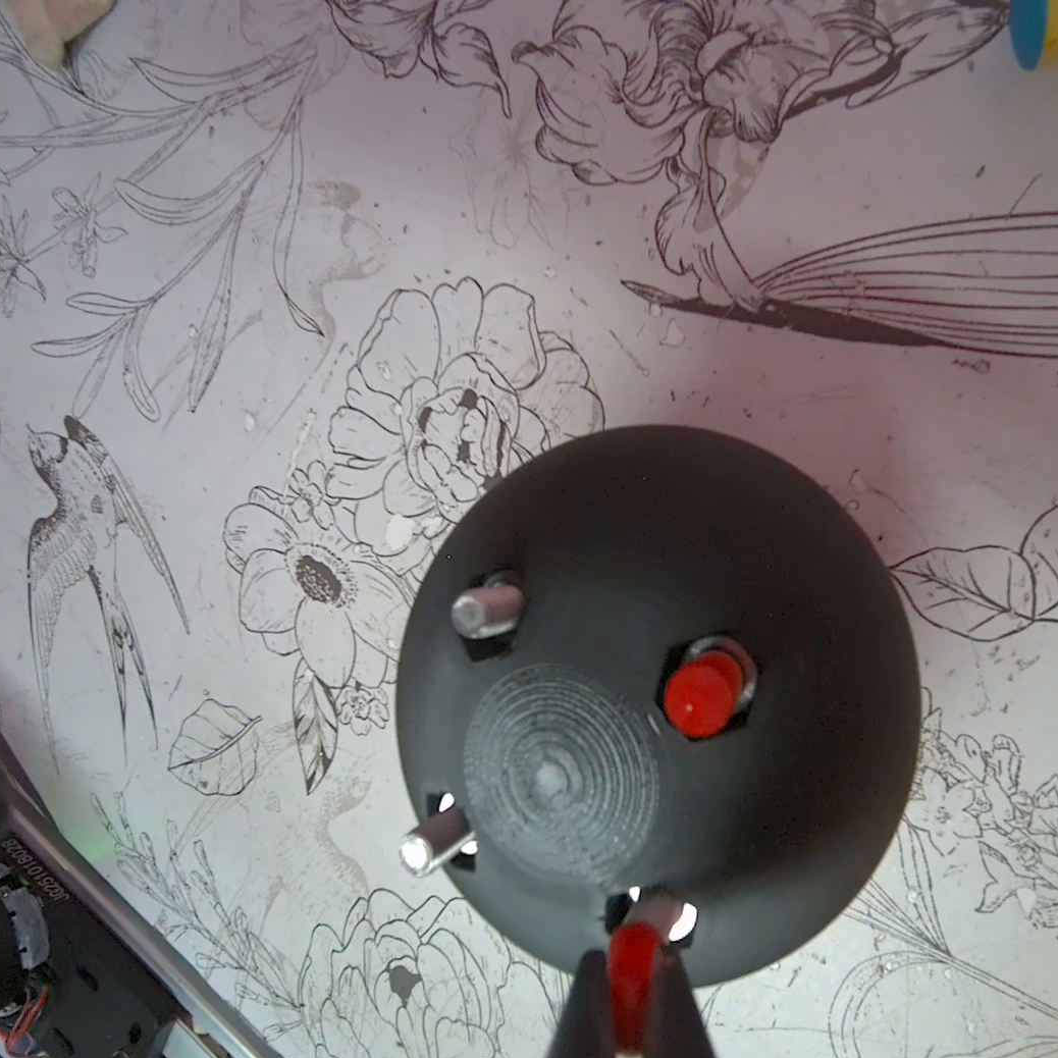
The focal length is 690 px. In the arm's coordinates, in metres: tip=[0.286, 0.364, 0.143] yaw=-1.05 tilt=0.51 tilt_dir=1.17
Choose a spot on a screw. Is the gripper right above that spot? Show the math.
Screw: pixel (658, 911)
Going straight down, the gripper lands at: (660, 935)
Gap right in the picture ≈ 0.000 m
Gap up in the picture ≈ 0.004 m
Picture right, in the arm's axes = (cos(yaw), sin(yaw)) = (cos(-1.05), sin(-1.05)) = (0.498, -0.867)
Picture up, in the arm's axes = (-sin(yaw), cos(yaw)) = (0.867, 0.498)
Move = gap right * picture right + gap up * picture up = 0.000 * (0.498, -0.867) + 0.004 * (0.867, 0.498) = (0.003, 0.002) m
Goal = tip + move = (0.286, 0.364) + (0.003, 0.002) = (0.289, 0.366) m
Length of the move = sqrt(0.003^2 + 0.002^2) = 0.004 m
Lined up (within 0.02 m)? 0.004 < 0.02, so yes
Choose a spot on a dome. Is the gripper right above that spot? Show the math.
Dome: pixel (778, 530)
Going straight down, the gripper lands at: (660, 935)
Gap right in the picture ≈ 0.015 m
Gap up in the picture ≈ 0.061 m
Picture right, in the arm's axes = (cos(yaw), sin(yaw)) = (cos(-1.05), sin(-1.05)) = (0.498, -0.867)
Picture up, in the arm's axes = (-sin(yaw), cos(yaw)) = (0.867, 0.498)
Move = gap right * picture right + gap up * picture up = 0.015 * (0.498, -0.867) + 0.061 * (0.867, 0.498) = (0.060, 0.017) m
Goal = tip + move = (0.286, 0.364) + (0.060, 0.017) = (0.346, 0.381) m
Length of the move = sqrt(0.060^2 + 0.017^2) = 0.062 m
Lined up (within 0.02 m)? 0.062 >= 0.02, so no
